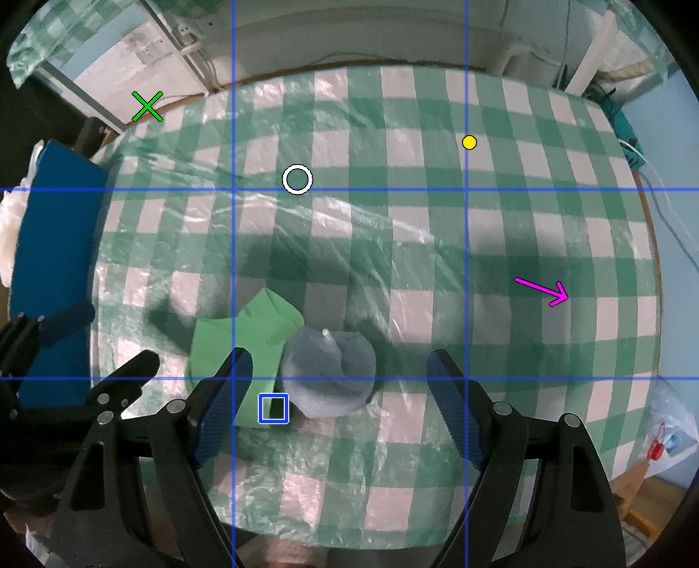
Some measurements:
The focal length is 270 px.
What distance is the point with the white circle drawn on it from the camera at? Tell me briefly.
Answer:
200 mm or so.
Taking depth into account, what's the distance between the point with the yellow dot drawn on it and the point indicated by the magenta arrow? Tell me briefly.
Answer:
Estimated: 146 mm.
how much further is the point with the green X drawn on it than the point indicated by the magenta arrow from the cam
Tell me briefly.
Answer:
Estimated 542 mm.
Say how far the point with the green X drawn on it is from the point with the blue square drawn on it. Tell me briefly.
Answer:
Looks like 1185 mm.
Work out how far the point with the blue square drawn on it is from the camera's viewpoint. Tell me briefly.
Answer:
It's about 170 mm away.
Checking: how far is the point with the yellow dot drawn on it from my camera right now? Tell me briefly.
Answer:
It's roughly 181 mm from the lens.
